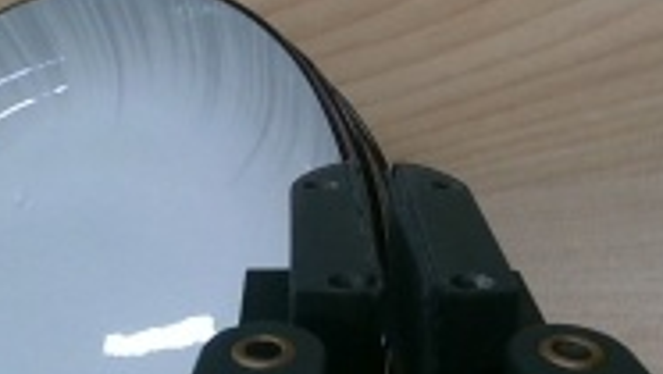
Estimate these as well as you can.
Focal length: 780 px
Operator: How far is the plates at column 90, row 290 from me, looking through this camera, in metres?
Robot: It's 0.180 m away.
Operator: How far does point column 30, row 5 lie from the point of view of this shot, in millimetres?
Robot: Roughly 191 mm from the viewpoint.
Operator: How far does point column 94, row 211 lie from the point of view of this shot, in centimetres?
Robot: About 18.7 cm.
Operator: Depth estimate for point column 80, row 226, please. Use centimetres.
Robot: 18.8 cm.
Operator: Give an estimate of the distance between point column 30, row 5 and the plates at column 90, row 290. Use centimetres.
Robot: They're about 7.3 cm apart.
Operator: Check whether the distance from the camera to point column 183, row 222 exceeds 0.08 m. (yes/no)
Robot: Yes.
